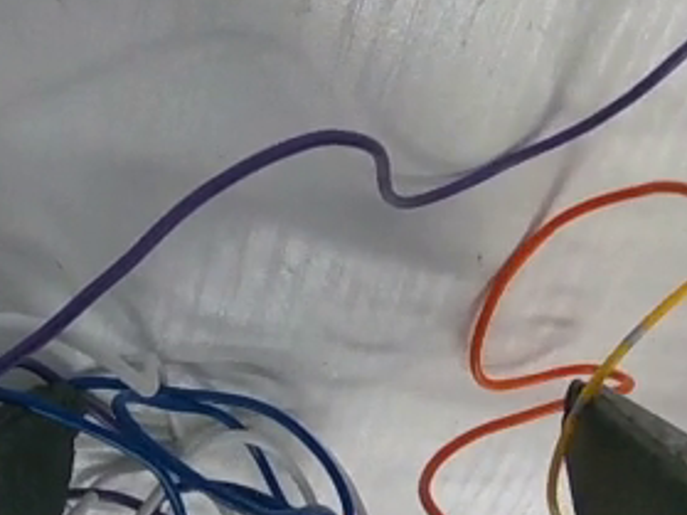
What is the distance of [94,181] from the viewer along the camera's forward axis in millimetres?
131

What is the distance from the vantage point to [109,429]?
0.142m

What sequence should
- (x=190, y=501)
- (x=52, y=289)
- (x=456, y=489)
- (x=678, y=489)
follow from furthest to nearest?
1. (x=456, y=489)
2. (x=190, y=501)
3. (x=52, y=289)
4. (x=678, y=489)

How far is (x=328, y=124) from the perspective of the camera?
137mm

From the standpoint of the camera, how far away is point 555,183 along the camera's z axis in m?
0.155

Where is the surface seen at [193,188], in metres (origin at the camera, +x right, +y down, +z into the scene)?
(-0.021, -0.010, 0.136)

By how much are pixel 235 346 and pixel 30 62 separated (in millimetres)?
54

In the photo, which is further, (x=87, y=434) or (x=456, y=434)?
(x=456, y=434)

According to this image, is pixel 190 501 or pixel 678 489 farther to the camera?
pixel 190 501

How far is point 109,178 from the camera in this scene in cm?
13.1

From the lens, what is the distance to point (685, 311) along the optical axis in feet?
0.590

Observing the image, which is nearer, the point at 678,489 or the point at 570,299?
the point at 678,489

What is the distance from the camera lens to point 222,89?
0.130 meters

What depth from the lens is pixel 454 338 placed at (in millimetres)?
165

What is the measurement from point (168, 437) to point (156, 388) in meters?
0.010

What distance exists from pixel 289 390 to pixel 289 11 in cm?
6.3

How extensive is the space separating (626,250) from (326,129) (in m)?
0.061

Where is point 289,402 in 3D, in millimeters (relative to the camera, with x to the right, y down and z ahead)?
(-9, 24, 160)

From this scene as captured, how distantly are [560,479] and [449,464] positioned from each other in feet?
0.086

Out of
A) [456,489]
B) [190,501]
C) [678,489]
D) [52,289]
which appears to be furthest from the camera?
[456,489]

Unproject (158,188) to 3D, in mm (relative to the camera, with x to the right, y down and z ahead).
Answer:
(-26, -9, 134)

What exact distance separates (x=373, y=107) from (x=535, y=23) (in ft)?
0.086

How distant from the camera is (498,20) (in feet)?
0.452
